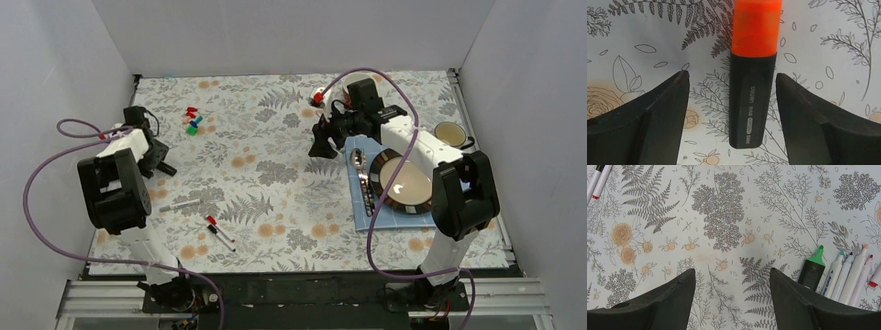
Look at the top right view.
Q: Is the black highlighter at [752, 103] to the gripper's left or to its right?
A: Looks like right.
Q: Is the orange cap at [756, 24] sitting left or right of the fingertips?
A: My answer: right.
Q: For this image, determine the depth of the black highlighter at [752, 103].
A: Roughly 6 in from the viewpoint.
